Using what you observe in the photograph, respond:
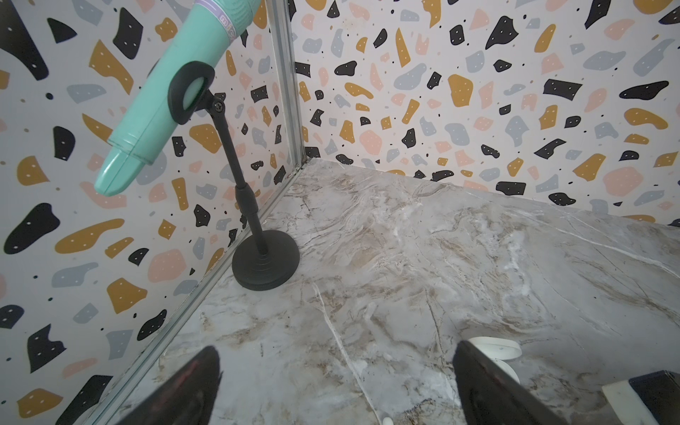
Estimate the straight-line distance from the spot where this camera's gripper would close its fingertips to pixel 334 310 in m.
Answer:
0.272

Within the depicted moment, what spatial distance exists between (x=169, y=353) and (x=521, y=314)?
501 mm

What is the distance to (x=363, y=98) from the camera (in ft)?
1.702

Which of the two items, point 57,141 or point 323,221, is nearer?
point 57,141

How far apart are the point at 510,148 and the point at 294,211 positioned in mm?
462

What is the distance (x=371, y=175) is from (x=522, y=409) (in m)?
0.539

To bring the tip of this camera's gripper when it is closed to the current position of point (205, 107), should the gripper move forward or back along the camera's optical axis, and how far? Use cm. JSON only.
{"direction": "forward", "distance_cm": 13.9}

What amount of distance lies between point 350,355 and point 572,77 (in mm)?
541

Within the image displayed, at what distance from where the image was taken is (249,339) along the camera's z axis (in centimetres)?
33.2

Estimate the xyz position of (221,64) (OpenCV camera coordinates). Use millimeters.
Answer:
(-184, -236, 381)

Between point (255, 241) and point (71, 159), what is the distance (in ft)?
0.780

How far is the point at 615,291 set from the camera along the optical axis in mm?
368

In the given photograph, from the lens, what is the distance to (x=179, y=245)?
0.392 metres

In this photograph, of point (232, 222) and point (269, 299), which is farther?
point (232, 222)

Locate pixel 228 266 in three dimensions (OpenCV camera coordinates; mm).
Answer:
(-188, 74, 414)

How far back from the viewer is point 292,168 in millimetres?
658

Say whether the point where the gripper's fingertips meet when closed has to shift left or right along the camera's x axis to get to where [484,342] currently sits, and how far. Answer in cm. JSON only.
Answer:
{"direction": "right", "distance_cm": 20.2}

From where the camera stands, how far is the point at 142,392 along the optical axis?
293 mm

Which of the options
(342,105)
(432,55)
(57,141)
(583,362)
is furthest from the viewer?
(342,105)

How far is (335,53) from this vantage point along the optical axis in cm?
48.1

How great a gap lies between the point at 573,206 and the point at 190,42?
2.367 ft

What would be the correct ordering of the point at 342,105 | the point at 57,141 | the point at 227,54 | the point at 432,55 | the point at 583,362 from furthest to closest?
the point at 342,105
the point at 432,55
the point at 227,54
the point at 583,362
the point at 57,141

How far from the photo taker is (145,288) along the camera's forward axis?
0.356 meters

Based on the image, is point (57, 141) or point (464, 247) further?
point (464, 247)

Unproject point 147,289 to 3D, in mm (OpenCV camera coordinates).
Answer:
(-286, 97, 359)

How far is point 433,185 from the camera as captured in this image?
0.548 metres

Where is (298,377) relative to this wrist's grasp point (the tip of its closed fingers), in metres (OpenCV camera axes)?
(-0.048, 0.135, 0.205)
